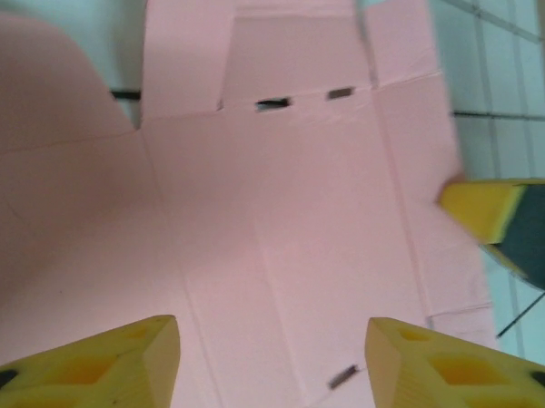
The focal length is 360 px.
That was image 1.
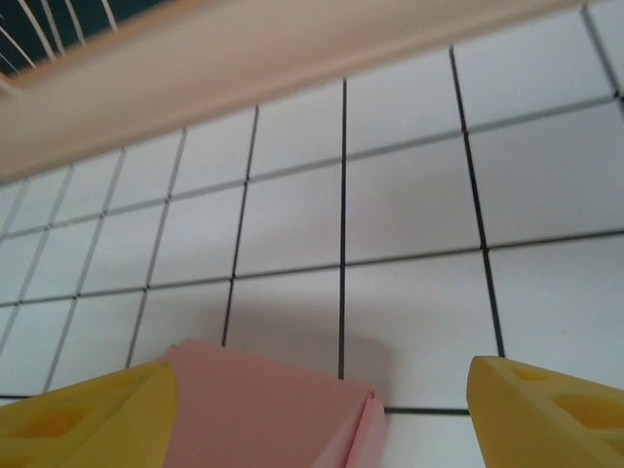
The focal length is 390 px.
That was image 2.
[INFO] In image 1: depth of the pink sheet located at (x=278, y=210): 17.5cm
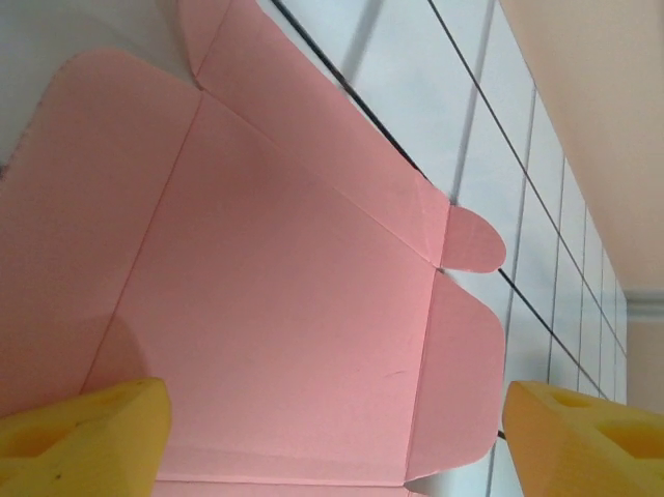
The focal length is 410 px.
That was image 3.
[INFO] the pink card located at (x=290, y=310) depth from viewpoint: 13.4cm
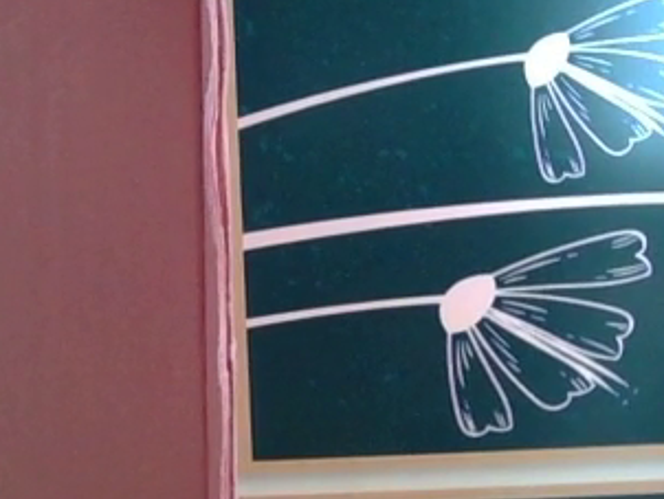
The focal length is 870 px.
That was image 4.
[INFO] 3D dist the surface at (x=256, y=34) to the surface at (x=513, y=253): 20.1cm
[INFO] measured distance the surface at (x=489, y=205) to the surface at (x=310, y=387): 15.8cm
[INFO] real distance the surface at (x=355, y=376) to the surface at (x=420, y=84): 18.9cm
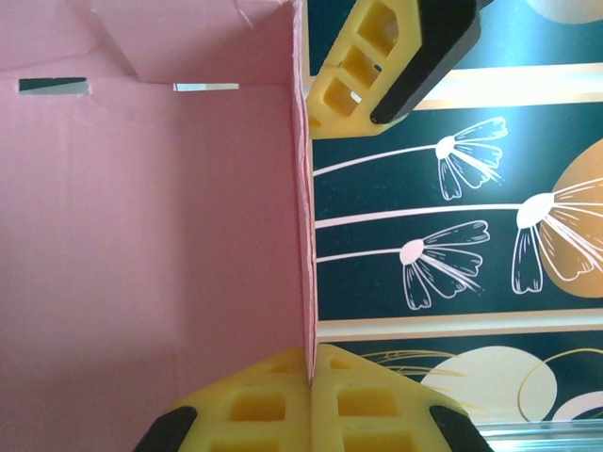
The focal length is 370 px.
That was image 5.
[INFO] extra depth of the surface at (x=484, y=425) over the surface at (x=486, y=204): 18.7cm
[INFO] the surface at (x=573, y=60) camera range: 41.9cm
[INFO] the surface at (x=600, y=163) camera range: 47.1cm
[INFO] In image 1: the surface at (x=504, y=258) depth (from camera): 19.1cm
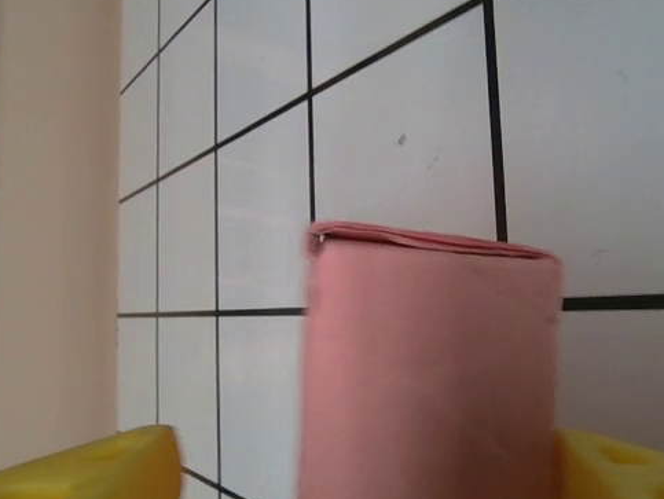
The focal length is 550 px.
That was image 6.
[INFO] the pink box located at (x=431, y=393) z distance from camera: 8.4cm
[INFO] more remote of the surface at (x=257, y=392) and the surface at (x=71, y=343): The surface at (x=71, y=343)
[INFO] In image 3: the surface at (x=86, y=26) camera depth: 9.7cm
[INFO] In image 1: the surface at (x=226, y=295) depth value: 15.5cm
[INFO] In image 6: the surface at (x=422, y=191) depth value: 19.3cm
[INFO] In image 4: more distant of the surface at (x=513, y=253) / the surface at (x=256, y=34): The surface at (x=513, y=253)
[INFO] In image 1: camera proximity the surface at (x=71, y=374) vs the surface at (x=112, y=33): The surface at (x=71, y=374)
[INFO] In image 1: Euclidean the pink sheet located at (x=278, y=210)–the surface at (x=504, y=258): 12.4cm
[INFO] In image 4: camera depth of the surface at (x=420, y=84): 48.2cm
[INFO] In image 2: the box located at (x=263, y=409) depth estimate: 20.9cm
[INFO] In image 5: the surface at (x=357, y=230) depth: 50.8cm
